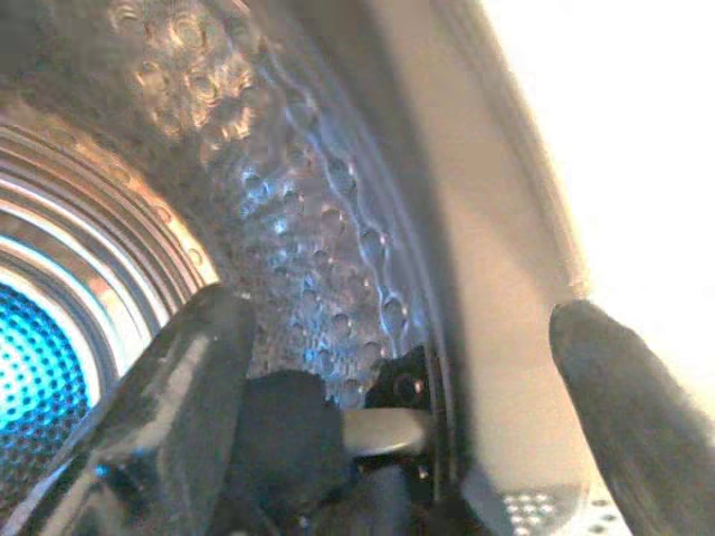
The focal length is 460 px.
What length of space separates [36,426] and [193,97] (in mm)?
386

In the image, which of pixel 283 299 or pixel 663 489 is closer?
pixel 663 489

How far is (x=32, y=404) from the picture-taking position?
472 mm

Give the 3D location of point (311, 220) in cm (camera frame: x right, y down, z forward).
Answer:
(-3.8, -3.5, 34.9)

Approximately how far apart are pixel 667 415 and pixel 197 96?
1.150 ft

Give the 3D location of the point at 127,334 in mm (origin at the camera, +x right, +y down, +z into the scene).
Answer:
(-254, 74, 493)

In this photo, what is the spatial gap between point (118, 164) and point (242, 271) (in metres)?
0.157

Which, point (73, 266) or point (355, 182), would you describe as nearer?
point (355, 182)

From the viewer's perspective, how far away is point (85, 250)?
18.87 inches

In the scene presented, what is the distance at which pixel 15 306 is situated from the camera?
0.473 m

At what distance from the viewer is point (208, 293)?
0.082m

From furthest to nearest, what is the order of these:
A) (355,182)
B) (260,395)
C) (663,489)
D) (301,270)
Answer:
(301,270) > (355,182) > (260,395) > (663,489)

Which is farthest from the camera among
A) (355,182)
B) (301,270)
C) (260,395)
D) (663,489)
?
(301,270)

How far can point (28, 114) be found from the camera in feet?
1.317

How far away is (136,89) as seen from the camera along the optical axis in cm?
35.3

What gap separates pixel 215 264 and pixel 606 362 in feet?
1.416

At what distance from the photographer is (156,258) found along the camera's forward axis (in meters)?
0.475

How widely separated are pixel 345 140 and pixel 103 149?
0.950 ft

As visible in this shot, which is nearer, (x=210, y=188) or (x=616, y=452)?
(x=616, y=452)

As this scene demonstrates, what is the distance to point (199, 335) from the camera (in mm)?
71

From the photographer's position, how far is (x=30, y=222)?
470 millimetres

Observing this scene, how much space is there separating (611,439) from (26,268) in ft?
1.842

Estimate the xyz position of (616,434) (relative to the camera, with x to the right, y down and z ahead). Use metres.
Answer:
(0.041, 0.027, 0.073)
